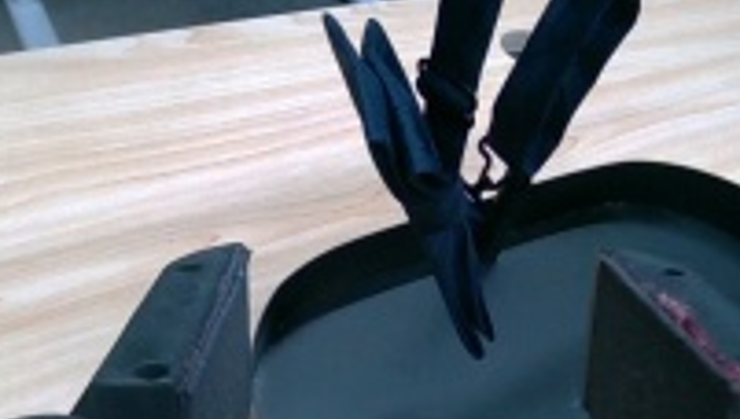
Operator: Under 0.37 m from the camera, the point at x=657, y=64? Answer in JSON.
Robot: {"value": false}
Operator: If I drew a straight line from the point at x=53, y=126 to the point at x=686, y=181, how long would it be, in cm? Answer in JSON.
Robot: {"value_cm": 32.6}
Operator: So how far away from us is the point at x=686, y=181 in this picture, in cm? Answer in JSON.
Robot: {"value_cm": 42.1}
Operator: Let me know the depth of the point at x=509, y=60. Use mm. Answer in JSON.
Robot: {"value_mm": 538}
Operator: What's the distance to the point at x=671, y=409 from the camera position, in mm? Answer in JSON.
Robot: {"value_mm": 82}
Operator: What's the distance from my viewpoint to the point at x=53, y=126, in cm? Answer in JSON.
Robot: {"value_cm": 40.3}
